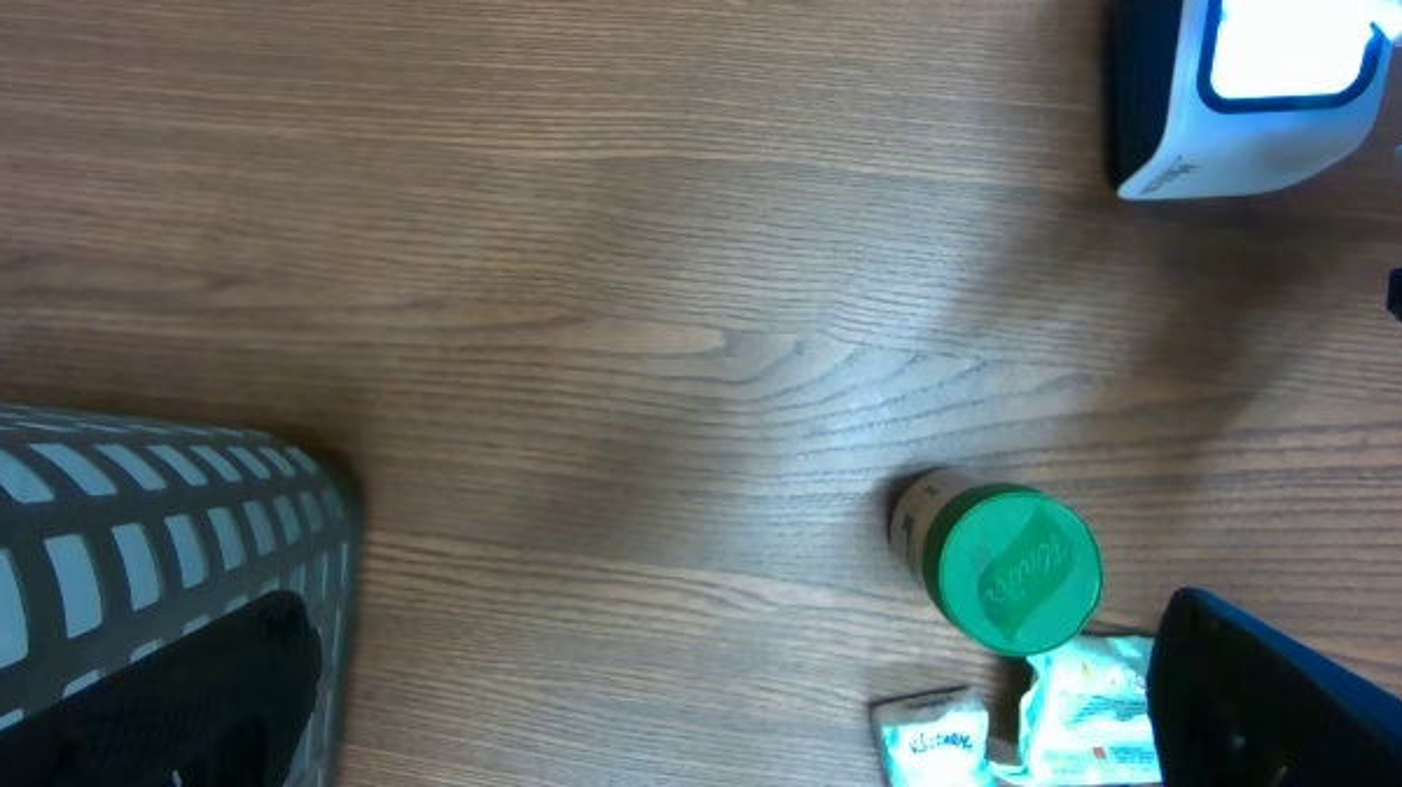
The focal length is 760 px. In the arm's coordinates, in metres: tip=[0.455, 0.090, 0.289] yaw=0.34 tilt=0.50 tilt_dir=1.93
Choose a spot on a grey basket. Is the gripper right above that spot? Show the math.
Grey basket: pixel (127, 521)
Going straight down, the gripper lands at: (691, 460)
Error right in the image: about -0.150 m
Error up in the image: about -0.004 m
Image right, in the arm's axes = (cos(yaw), sin(yaw)) = (cos(0.34), sin(0.34)) = (0.943, 0.333)
Image up, in the arm's axes = (-sin(yaw), cos(yaw)) = (-0.333, 0.943)
Move = error right * image right + error up * image up = -0.150 * (0.943, 0.333) + (-0.004) * (-0.333, 0.943) = (-0.140, -0.054) m
Target = tip + move = (0.455, 0.090) + (-0.140, -0.054) = (0.315, 0.036) m
Length of the move = sqrt((-0.140)^2 + (-0.054)^2) = 0.150 m
Lined up (within 0.02 m)? 0.150 >= 0.02, so no
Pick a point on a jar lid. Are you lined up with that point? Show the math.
Jar lid: pixel (1015, 568)
Going straight down, the gripper lands at: (691, 460)
Error right in the image: about 0.129 m
Error up in the image: about -0.035 m
Image right, in the arm's axes = (cos(yaw), sin(yaw)) = (cos(0.34), sin(0.34)) = (0.943, 0.333)
Image up, in the arm's axes = (-sin(yaw), cos(yaw)) = (-0.333, 0.943)
Move = error right * image right + error up * image up = 0.129 * (0.943, 0.333) + (-0.035) * (-0.333, 0.943) = (0.133, 0.010) m
Target = tip + move = (0.455, 0.090) + (0.133, 0.010) = (0.588, 0.100) m
Length of the move = sqrt(0.133^2 + 0.010^2) = 0.133 m
Lined up (within 0.02 m)? 0.133 >= 0.02, so no
